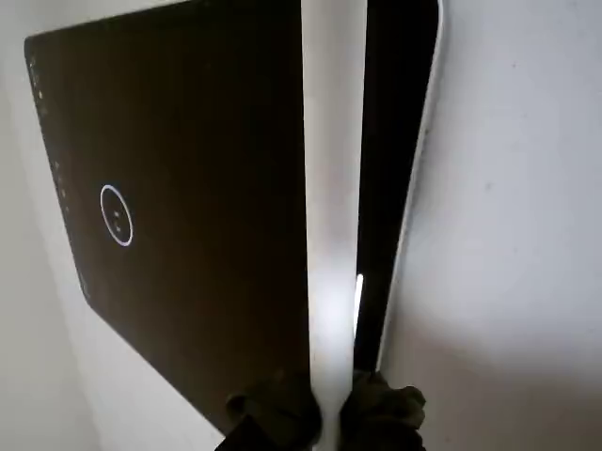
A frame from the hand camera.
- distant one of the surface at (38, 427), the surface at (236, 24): surface at (38, 427)
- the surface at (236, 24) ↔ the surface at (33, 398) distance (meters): 0.572
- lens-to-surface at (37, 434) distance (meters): 0.473
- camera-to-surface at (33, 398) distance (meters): 0.462
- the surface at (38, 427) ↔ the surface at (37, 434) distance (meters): 0.013
